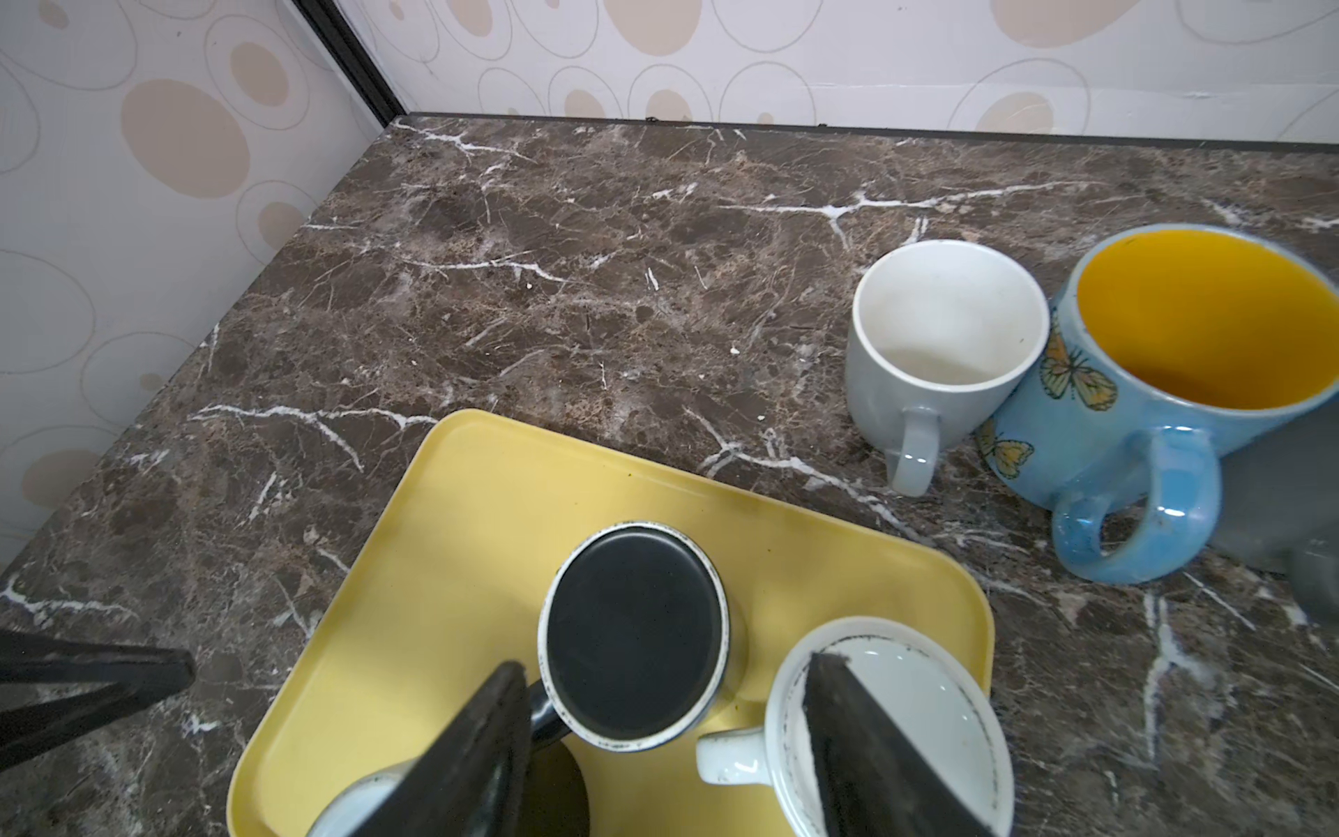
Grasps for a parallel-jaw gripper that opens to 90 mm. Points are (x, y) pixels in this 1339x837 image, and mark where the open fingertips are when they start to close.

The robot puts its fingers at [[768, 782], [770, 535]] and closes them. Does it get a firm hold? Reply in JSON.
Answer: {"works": false, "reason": "slips"}

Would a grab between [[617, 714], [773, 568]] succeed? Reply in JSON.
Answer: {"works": false, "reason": "finger_hits_object"}

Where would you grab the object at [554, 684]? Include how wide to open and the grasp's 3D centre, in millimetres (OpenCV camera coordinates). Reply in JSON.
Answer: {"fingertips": [[687, 527], [687, 764]], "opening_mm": 90, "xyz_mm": [9, 92, 209]}

